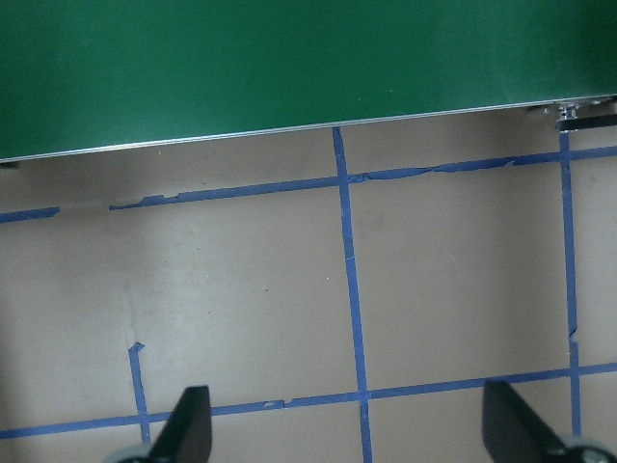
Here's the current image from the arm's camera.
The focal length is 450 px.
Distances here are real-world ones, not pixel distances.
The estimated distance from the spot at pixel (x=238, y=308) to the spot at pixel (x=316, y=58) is 26.8 cm.
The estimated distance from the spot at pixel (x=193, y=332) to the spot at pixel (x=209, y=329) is 1.8 cm.
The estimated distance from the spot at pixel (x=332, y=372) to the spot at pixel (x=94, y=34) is 40.3 cm.
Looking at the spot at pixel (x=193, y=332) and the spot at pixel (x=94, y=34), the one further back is the spot at pixel (x=193, y=332).
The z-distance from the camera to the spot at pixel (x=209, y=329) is 48.8 cm.
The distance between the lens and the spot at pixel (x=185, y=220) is 47.5 cm.
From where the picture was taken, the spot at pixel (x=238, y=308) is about 48.6 cm away.
